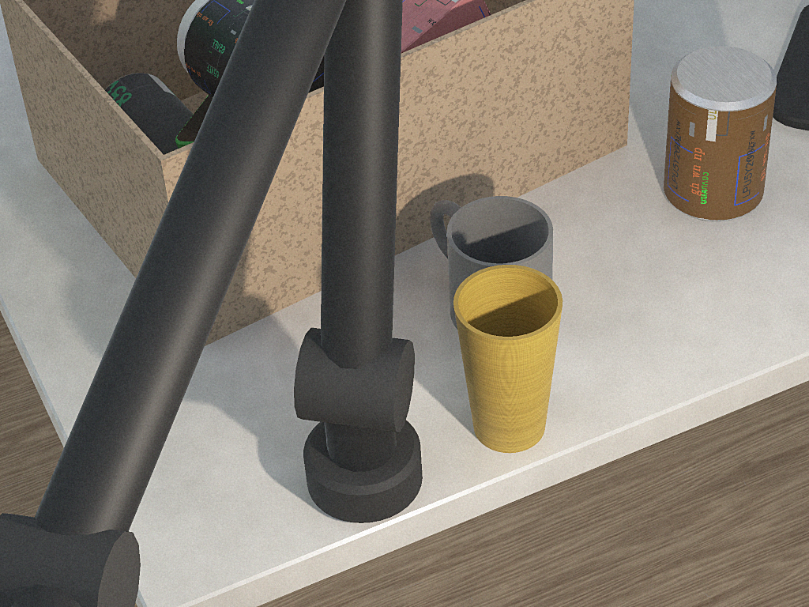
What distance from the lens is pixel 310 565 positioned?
1.13m

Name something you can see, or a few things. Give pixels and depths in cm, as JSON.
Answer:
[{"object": "can", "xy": [718, 133], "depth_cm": 126.7}]

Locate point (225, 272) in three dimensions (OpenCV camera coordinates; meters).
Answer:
(-0.088, -0.015, 0.890)

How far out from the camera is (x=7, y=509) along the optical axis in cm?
202.6

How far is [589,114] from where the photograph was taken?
1.35m

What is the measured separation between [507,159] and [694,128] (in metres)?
0.14

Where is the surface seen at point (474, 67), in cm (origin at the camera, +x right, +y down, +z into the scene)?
(4.8, -16.3, 125.2)

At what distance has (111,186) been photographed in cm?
126.5

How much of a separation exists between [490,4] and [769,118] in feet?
0.98

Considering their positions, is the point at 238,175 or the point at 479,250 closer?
the point at 238,175

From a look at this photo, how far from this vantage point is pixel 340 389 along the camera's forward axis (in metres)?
1.07

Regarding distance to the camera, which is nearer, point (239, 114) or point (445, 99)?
point (239, 114)

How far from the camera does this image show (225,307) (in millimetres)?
1249

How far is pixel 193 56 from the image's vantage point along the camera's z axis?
127.5 centimetres

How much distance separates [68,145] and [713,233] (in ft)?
1.56

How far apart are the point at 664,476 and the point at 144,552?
0.99 m

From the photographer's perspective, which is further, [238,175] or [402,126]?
[402,126]

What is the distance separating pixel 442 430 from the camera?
3.914 ft
